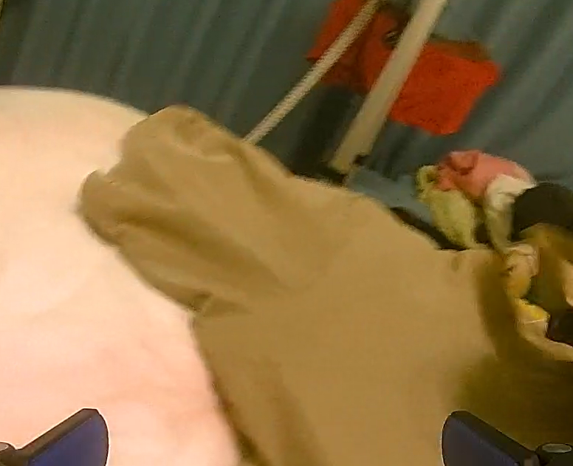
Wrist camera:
Prompt: From where this photo was taken, how far away is the spot at (36, 224)?
Response: 269 mm.

Prompt: How far would I have to move to get from the spot at (531, 399) to the spot at (144, 393) in a straight line?
Response: 260 mm.

Prompt: How far back from the lens is the spot at (144, 393)?
Response: 224 mm.

